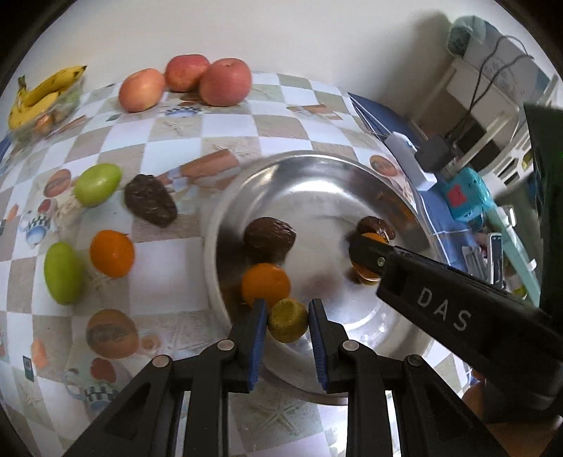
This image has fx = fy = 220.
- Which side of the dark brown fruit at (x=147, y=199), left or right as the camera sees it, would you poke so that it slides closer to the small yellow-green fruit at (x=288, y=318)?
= left
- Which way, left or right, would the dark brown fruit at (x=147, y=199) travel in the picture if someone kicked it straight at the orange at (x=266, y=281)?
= right
